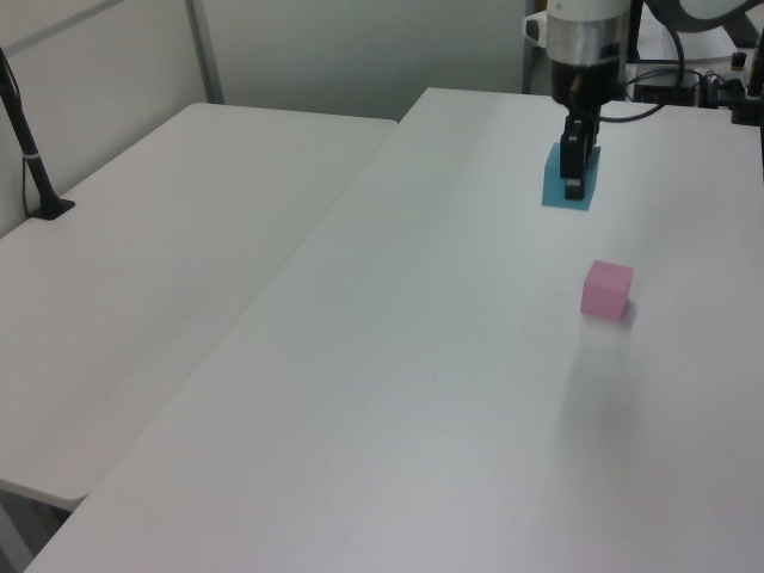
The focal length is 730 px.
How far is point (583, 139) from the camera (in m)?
0.826
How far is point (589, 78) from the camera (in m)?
0.808
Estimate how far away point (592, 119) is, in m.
0.859
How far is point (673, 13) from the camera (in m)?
0.678
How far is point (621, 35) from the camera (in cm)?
78.2
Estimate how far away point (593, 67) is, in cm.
82.2
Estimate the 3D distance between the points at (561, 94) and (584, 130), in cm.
4.9
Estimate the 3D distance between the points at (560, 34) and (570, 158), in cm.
14.0
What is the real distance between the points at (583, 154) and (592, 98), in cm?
6.3
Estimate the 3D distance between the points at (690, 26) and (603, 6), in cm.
10.1
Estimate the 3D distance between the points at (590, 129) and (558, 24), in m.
0.136
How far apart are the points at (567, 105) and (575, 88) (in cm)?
2.3
